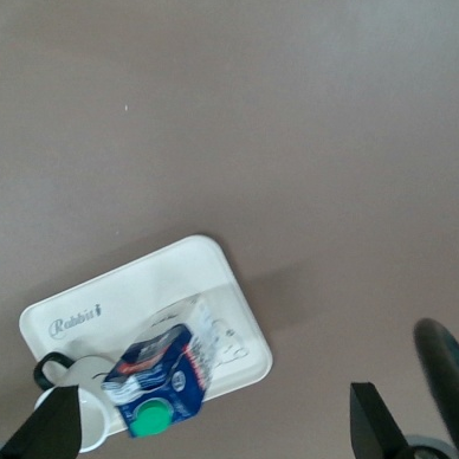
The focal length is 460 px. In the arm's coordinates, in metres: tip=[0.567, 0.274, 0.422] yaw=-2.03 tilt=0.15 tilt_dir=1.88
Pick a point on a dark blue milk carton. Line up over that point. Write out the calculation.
Dark blue milk carton: pixel (156, 385)
Going straight down, the gripper lands at: (270, 197)
Gap right in the picture ≈ -0.093 m
Gap up in the picture ≈ -0.137 m
Picture right, in the arm's axes = (cos(yaw), sin(yaw)) = (cos(-2.03), sin(-2.03)) = (-0.443, -0.896)
Picture up, in the arm's axes = (-sin(yaw), cos(yaw)) = (0.896, -0.443)
Move = gap right × picture right + gap up × picture up = -0.093 × (-0.443, -0.896) + (-0.137) × (0.896, -0.443) = (-0.082, 0.144) m
Target = tip + move = (0.567, 0.274) + (-0.082, 0.144) = (0.485, 0.418) m
Length of the move = √((-0.082)² + 0.144²) = 0.166 m
Already lined up (within 0.02 m)? 0.166 ≥ 0.02, so no
